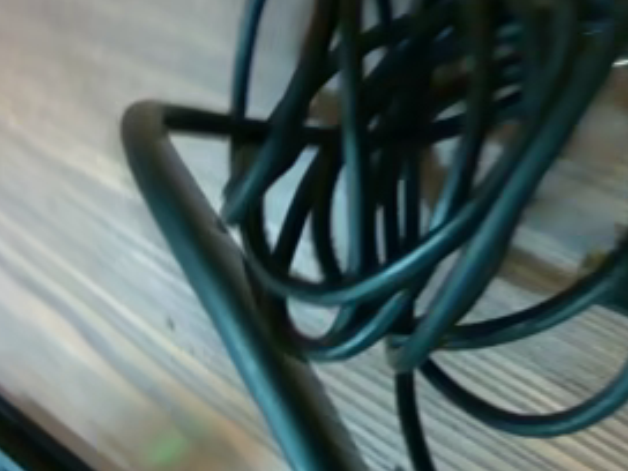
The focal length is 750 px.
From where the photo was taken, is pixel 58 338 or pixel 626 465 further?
pixel 58 338

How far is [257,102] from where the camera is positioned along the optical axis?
0.885 ft

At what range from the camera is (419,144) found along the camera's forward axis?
20.7cm

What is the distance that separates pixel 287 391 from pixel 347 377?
211 millimetres

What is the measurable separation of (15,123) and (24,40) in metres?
0.046

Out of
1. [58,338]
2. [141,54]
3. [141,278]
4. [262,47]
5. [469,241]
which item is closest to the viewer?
[469,241]

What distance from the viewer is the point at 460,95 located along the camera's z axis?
199 millimetres

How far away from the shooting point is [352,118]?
0.190m

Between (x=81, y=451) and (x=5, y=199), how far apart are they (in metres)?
0.159

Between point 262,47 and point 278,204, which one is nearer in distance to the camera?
point 262,47

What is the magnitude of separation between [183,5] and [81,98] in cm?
8.4

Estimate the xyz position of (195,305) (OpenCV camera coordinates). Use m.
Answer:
(-0.050, 0.031, 0.342)

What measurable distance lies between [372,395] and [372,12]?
142mm

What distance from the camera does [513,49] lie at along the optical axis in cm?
18.0

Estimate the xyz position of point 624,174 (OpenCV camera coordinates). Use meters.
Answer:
(0.082, -0.016, 0.187)

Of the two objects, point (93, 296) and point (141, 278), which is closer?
point (141, 278)

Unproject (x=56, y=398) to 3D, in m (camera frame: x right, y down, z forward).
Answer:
(-0.147, 0.096, 0.473)

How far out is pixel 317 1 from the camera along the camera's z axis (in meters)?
0.215

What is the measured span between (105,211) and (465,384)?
0.627ft

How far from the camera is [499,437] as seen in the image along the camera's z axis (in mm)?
248

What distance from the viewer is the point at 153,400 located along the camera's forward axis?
39.6 cm

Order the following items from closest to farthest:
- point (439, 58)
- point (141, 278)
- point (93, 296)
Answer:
1. point (439, 58)
2. point (141, 278)
3. point (93, 296)

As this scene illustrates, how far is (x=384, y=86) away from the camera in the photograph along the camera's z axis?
20.0cm
